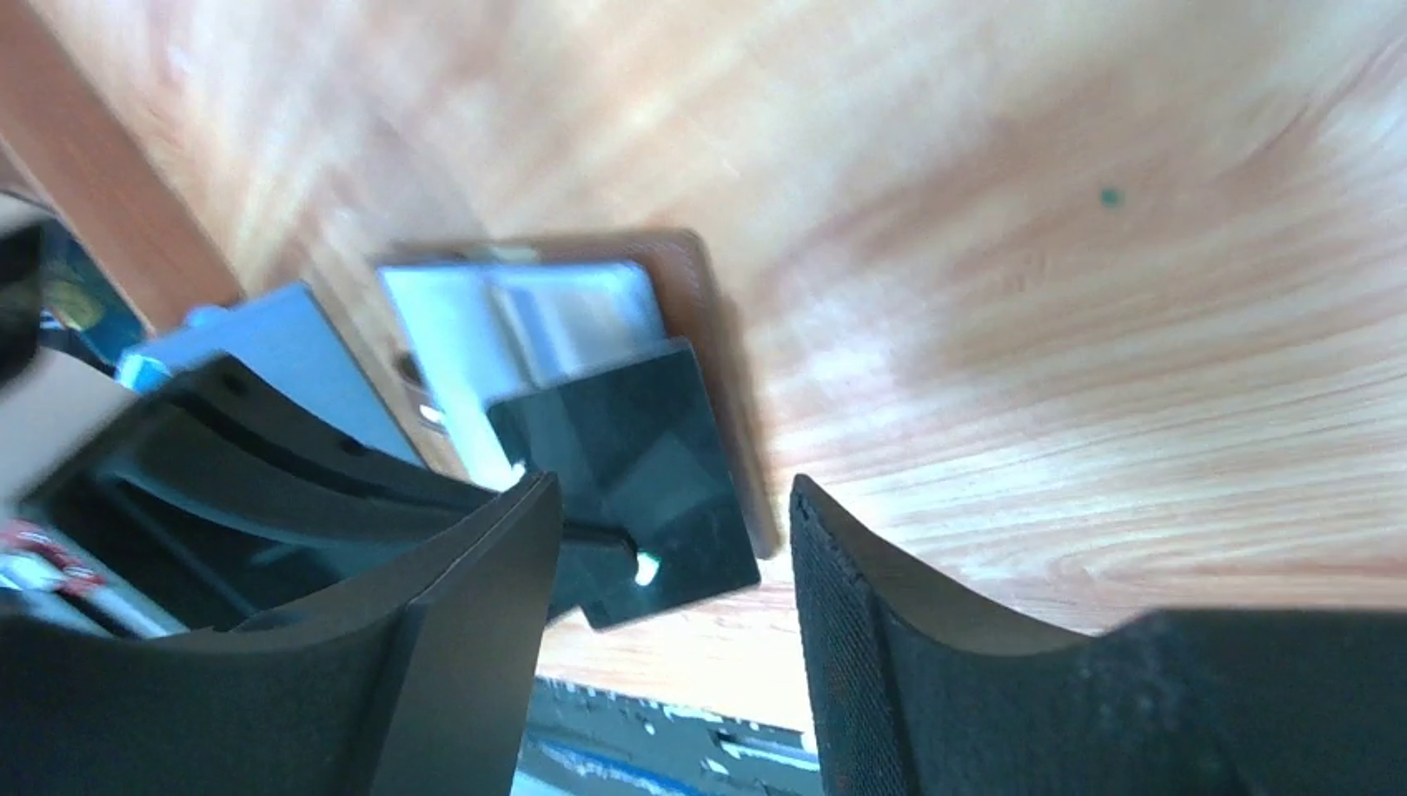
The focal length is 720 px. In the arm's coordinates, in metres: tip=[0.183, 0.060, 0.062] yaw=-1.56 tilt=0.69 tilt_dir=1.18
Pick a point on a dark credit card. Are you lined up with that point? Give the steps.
Dark credit card: at (639, 465)
Going straight down, the gripper lands at: (790, 382)
Offset right in the image ≈ -0.029 m
Offset up in the image ≈ -0.024 m
Image right, in the arm's axes = (cos(yaw), sin(yaw)) = (cos(-1.56), sin(-1.56)) = (0.011, -1.000)
Image up, in the arm's axes = (-sin(yaw), cos(yaw)) = (1.000, 0.011)
Move = offset right · image right + offset up · image up = -0.029 · (0.011, -1.000) + (-0.024) · (1.000, 0.011) = (-0.024, 0.029) m
Goal = tip + move = (0.183, 0.060) + (-0.024, 0.029) = (0.159, 0.089) m
Length of the move = √((-0.024)² + 0.029²) = 0.038 m
Lined up (within 0.02 m)? 0.038 ≥ 0.02, so no
